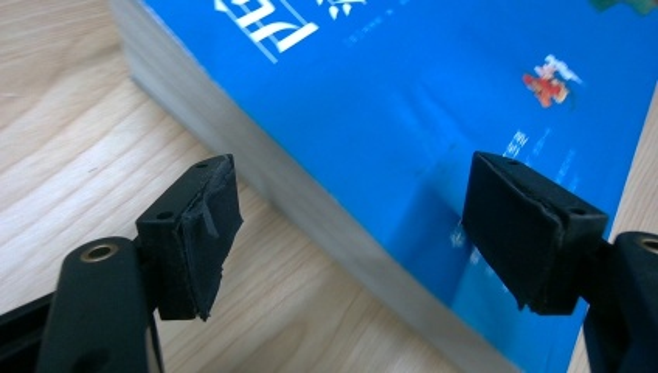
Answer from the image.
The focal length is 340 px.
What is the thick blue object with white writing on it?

A closed book

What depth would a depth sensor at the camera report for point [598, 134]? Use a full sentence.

The distance between the camera and point [598, 134] comes out to 13.7 centimeters.

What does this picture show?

A robot gripper's two black fingers are over a thick blue book lying on a light wooden surface.

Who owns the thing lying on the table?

Can't tell from the photo

